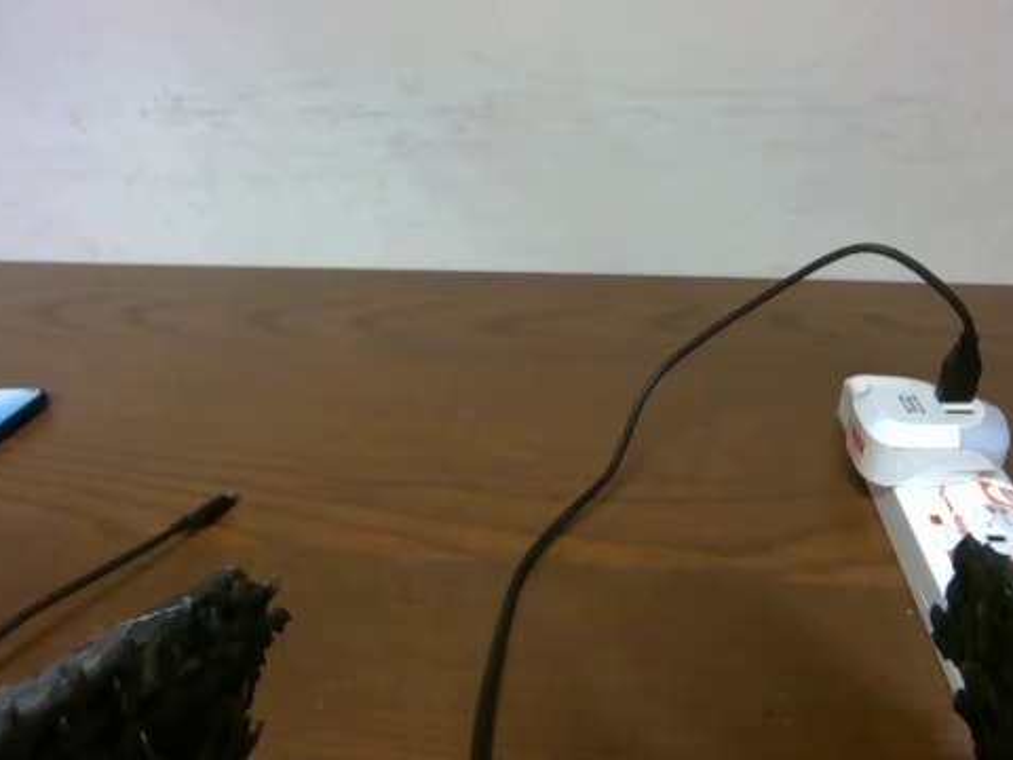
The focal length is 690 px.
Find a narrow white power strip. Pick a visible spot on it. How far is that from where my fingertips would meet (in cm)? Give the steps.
Where the fingertips would meet: at (585, 628), depth ≈ 9.5 cm
Narrow white power strip: at (927, 446), depth ≈ 31.4 cm
Ahead = object depth - fingertip depth = 31.4 - 9.5 = 21.9 cm
Right of the fingertips ≈ 15.7 cm
Down from the fingertips ≈ -0.3 cm
Straight-line distance = √(ahead² + right² + down²) = √(21.9² + 15.7² + (-0.3)²) = 26.9 cm
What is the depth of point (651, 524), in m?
0.344
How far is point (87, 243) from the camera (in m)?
0.654
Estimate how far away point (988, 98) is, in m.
0.522
